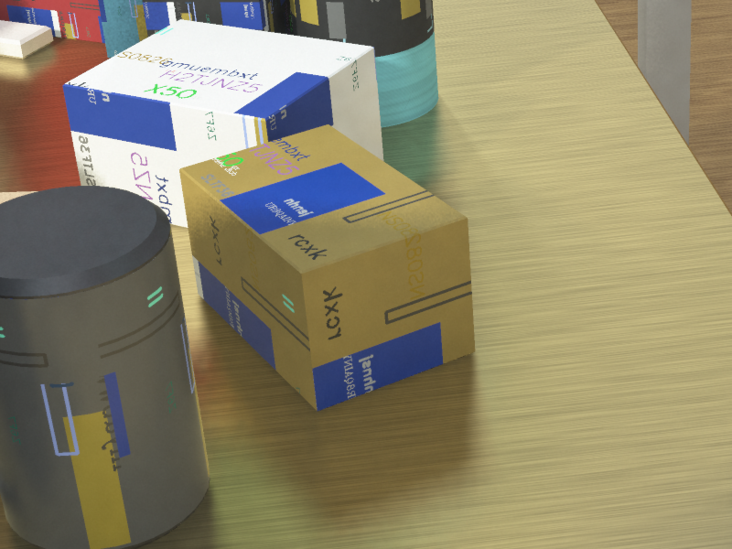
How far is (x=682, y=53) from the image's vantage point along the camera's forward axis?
2.164 meters

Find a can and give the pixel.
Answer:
(95,372)

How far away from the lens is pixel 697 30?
2966mm

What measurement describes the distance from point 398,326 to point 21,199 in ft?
0.511

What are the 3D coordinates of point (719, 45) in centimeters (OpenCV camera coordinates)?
(64.1, -41.6, 289.4)

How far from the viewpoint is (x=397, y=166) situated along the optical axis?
806 millimetres

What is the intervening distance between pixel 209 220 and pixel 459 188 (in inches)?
6.37

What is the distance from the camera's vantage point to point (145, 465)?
0.535m

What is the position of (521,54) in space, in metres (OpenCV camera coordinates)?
(0.090, -0.128, 0.925)

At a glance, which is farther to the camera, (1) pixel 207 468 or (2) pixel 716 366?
(2) pixel 716 366

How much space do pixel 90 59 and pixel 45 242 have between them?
476 mm

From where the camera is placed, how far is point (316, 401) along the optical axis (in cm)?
61.4

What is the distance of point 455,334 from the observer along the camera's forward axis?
0.635m

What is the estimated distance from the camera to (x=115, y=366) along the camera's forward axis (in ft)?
1.684

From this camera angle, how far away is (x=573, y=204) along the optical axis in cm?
75.3

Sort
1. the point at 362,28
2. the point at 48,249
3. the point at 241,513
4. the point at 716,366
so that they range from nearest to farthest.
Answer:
the point at 48,249 < the point at 241,513 < the point at 716,366 < the point at 362,28

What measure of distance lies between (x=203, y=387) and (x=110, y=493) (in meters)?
0.111

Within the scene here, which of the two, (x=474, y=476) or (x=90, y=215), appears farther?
(x=474, y=476)
